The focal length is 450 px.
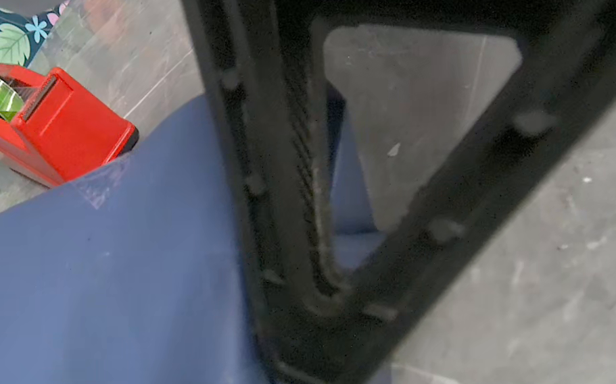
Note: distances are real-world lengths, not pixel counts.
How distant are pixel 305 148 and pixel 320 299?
0.074 feet

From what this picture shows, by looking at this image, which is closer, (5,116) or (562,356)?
(562,356)

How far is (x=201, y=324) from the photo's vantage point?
8.1 centimetres

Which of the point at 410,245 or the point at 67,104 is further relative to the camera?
the point at 67,104

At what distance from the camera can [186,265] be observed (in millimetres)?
92

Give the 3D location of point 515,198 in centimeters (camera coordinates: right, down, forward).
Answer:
(2.3, 0.1, 6.1)

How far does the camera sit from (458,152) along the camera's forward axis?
0.062 m

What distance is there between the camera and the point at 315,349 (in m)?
0.074

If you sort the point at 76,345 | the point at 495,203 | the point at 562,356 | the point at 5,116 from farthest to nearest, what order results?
the point at 5,116
the point at 562,356
the point at 76,345
the point at 495,203

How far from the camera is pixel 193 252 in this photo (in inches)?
3.67

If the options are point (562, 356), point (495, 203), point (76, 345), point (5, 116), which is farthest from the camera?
point (5, 116)

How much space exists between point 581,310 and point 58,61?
510mm

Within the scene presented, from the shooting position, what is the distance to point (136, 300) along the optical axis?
9.4cm

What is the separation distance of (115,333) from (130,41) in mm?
364

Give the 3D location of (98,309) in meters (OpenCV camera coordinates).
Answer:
(-0.050, 0.027, 0.099)

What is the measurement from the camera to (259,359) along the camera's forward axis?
0.077m

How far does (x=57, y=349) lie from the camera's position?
0.099 metres

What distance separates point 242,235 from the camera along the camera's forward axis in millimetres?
74

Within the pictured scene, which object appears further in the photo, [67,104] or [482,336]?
[67,104]

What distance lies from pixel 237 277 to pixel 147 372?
2.5cm

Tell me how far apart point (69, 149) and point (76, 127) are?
0.044 ft

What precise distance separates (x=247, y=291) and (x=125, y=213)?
0.052m

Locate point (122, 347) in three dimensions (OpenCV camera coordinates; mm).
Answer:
(-39, 31, 88)
